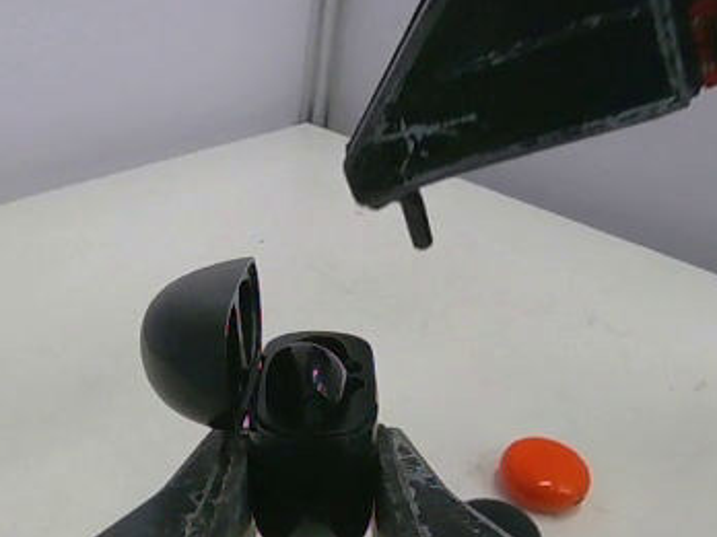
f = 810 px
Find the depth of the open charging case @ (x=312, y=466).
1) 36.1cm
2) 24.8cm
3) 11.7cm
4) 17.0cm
3)
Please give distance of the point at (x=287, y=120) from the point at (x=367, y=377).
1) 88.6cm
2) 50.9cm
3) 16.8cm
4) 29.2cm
1)
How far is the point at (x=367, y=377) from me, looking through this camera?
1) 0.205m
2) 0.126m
2)
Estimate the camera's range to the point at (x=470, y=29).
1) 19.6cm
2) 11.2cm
1)
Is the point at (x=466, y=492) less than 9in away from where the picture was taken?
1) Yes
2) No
2)
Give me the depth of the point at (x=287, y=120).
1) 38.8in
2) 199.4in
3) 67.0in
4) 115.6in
1)
